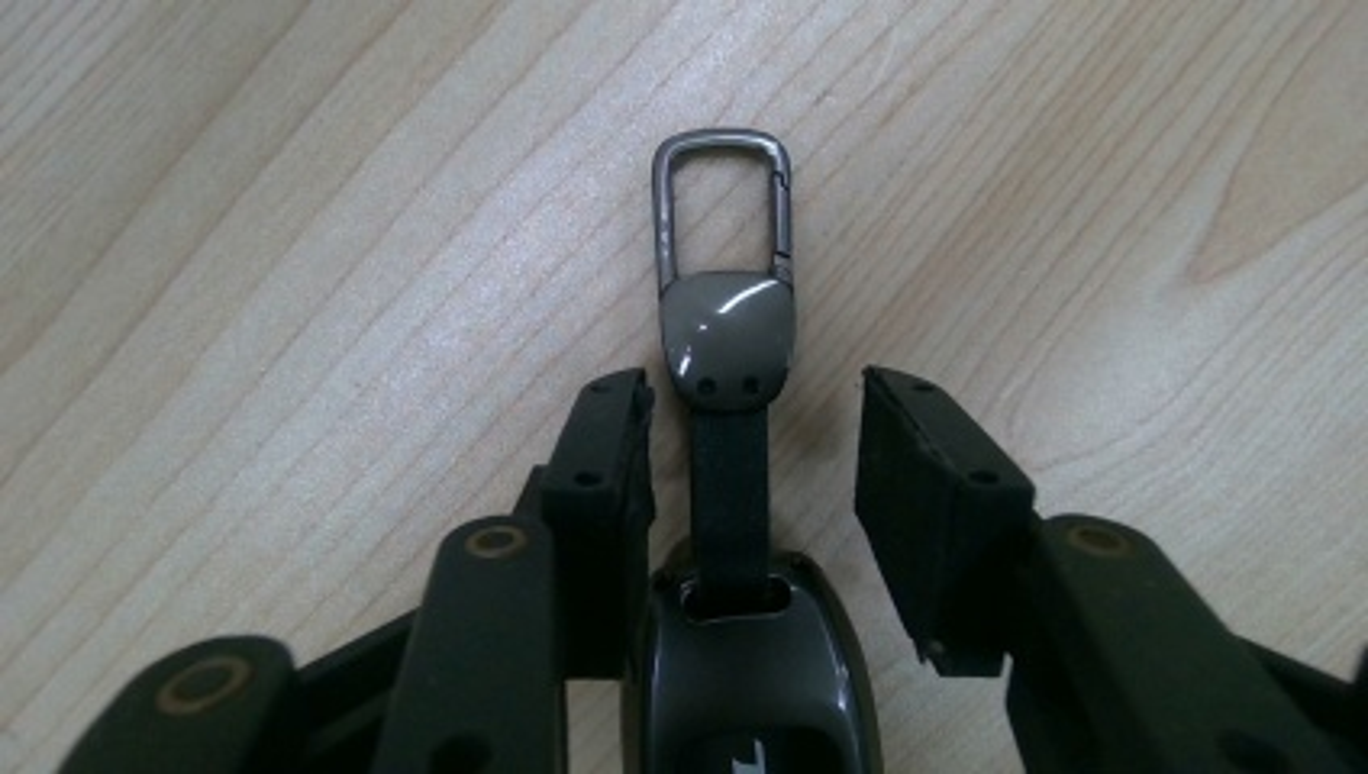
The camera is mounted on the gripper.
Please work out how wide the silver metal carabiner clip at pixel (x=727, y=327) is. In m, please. Roughly 0.020 m
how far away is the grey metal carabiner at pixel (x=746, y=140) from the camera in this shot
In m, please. Roughly 0.105 m
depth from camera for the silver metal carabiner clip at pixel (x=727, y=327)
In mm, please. Roughly 88 mm
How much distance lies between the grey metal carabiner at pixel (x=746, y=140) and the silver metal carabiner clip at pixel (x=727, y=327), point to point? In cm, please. Roughly 3.5 cm
